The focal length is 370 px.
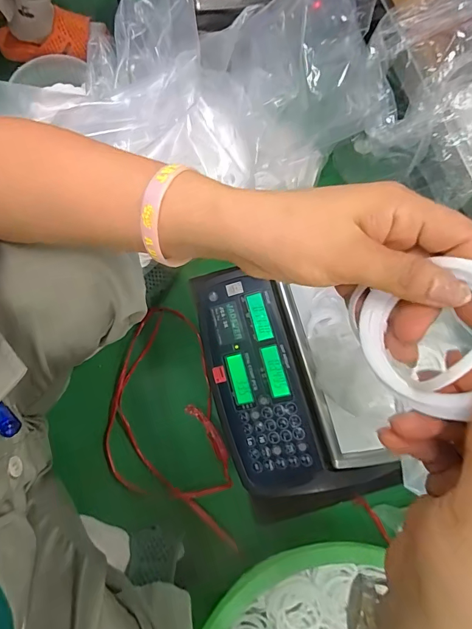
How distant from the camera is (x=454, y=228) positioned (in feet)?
0.597

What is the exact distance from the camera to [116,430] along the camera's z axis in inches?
23.87

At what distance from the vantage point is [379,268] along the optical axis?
6.97 inches

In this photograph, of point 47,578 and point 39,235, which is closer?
point 39,235

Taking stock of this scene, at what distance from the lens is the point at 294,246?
0.182m

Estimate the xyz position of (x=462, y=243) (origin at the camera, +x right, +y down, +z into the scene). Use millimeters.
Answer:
(96, -34, 184)

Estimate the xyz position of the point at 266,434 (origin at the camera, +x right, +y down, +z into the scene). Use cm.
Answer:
(3.1, 17.4, 58.6)

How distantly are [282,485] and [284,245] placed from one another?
0.478 m

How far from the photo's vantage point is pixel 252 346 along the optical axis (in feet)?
1.977

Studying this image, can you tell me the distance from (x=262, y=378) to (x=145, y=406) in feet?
1.227

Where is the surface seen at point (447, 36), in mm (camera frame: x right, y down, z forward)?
(327, -455, 635)

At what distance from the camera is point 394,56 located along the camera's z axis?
25.64 inches

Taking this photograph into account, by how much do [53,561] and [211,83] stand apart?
70.1 cm

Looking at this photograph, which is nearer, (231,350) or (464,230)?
(464,230)

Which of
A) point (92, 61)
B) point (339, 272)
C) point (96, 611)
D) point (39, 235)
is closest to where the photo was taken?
point (339, 272)

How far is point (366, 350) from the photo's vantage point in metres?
0.213

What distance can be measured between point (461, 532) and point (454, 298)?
0.303 ft

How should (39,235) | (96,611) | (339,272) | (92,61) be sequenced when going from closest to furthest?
1. (339,272)
2. (39,235)
3. (96,611)
4. (92,61)

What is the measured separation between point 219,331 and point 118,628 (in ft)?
1.301

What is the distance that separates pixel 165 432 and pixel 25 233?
68.2 centimetres

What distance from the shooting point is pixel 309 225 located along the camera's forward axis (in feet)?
0.591

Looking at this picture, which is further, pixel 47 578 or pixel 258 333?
pixel 258 333

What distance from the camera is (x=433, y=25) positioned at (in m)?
0.626
